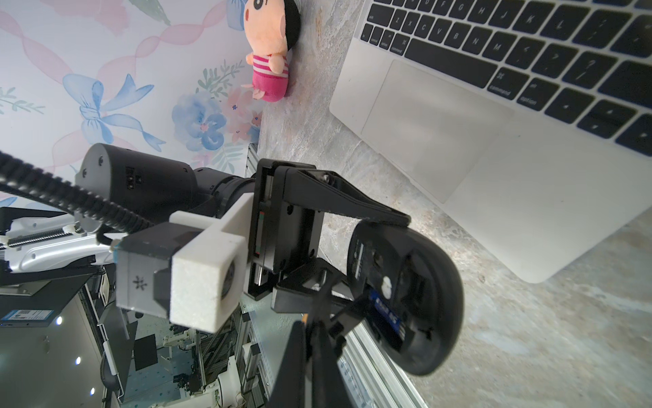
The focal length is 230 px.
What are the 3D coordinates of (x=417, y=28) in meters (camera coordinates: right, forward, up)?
(0.109, 0.235, 0.169)

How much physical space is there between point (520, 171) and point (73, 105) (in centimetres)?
73.6

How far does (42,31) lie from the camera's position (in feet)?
1.34

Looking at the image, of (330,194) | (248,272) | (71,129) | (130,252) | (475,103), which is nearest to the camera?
(130,252)

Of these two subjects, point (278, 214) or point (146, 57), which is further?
point (146, 57)

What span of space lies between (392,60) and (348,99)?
76mm

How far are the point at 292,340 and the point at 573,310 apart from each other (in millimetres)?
209

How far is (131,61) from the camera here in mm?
487

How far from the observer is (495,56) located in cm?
18.2

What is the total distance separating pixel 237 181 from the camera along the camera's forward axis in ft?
0.65

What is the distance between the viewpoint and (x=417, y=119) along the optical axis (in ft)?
0.80

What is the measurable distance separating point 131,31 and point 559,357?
76.5 centimetres

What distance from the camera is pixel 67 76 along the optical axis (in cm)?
44.8

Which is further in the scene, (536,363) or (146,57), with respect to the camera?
(146,57)

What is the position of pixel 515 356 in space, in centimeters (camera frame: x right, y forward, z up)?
(17.0, 18.9, -11.7)

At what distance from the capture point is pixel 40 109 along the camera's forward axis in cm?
45.1

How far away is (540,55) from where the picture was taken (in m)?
0.16
